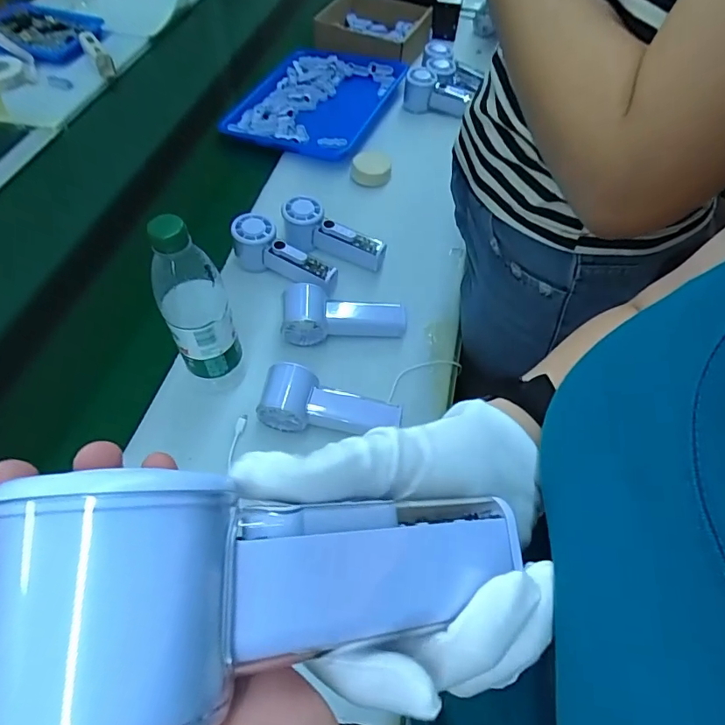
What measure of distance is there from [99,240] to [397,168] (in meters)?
0.688

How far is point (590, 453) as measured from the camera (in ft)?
0.613

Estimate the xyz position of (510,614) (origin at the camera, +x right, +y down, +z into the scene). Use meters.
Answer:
(0.045, 0.076, 0.150)

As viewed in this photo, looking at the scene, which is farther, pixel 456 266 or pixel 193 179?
pixel 193 179

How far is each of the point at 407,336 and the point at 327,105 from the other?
1.863ft

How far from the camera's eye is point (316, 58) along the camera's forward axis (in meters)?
1.036

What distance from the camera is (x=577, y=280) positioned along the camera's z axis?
17.60 inches

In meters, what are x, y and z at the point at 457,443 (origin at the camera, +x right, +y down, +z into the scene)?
(0.036, 0.030, 0.187)

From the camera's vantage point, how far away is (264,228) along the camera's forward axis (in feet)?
2.191

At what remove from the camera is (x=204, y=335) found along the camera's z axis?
0.492 meters

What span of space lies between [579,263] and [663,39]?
0.628ft

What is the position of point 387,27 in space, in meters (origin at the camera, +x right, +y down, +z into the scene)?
(0.055, -0.744, 1.110)

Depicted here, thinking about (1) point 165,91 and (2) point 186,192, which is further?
(1) point 165,91

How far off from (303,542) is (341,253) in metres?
0.595

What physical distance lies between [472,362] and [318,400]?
20.1 cm

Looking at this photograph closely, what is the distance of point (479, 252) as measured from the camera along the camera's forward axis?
0.533m

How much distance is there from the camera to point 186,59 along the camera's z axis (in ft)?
4.383

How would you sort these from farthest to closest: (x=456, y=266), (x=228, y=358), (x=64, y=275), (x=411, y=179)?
(x=64, y=275) → (x=411, y=179) → (x=456, y=266) → (x=228, y=358)

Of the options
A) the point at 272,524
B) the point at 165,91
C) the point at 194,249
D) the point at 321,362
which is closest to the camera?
the point at 272,524

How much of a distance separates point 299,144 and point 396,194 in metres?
0.188

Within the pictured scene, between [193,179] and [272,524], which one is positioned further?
[193,179]

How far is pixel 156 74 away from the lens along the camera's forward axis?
130.7cm

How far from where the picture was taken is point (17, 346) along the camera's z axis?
108.4 cm
